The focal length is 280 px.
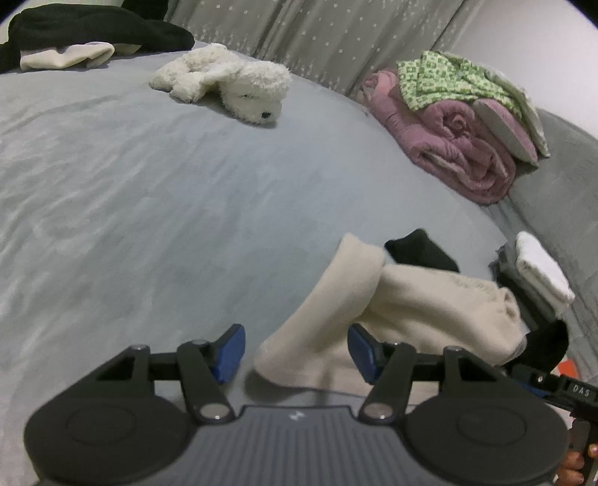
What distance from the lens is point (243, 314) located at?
0.608 ft

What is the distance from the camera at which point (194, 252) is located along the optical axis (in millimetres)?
199

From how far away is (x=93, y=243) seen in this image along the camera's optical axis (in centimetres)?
15.8

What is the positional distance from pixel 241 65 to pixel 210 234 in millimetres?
337

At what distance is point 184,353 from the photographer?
0.086 metres

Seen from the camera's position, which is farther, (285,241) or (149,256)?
(285,241)

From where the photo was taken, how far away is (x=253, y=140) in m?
0.378

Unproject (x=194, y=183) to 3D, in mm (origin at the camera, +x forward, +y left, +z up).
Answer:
(252, 100, 77)

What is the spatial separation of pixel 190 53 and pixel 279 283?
1.701 ft

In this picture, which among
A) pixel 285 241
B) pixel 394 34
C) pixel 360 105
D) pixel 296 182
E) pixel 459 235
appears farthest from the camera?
pixel 394 34

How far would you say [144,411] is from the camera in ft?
0.172

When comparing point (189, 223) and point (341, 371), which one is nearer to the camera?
point (341, 371)

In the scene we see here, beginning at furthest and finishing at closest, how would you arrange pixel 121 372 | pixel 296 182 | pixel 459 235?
pixel 459 235 > pixel 296 182 > pixel 121 372

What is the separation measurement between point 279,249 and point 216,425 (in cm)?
19.7

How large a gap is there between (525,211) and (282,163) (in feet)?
3.139

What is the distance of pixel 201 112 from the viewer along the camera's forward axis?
372 millimetres

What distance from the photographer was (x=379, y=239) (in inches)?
13.55

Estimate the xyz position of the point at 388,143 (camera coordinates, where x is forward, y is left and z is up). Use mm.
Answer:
(811, -292, 386)

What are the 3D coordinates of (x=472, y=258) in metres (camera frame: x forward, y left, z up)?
(0.486, -0.352, 0.010)

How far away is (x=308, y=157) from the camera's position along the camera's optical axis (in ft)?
1.387

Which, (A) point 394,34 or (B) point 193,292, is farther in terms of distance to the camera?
(A) point 394,34

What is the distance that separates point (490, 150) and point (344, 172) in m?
0.729

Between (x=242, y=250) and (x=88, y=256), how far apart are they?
12.1 cm
